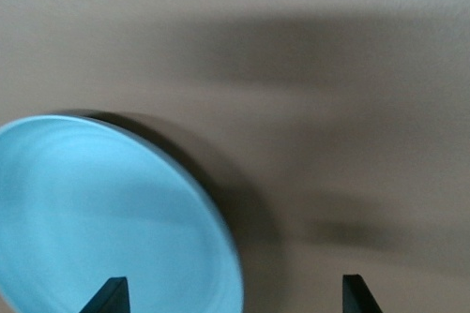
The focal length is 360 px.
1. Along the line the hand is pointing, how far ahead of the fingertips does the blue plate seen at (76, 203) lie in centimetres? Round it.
9 cm
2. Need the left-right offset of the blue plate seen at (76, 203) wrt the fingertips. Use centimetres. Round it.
Left by 12 cm
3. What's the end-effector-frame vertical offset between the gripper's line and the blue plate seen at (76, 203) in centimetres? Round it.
Up by 1 cm
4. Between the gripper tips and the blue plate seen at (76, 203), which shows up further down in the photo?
The gripper tips
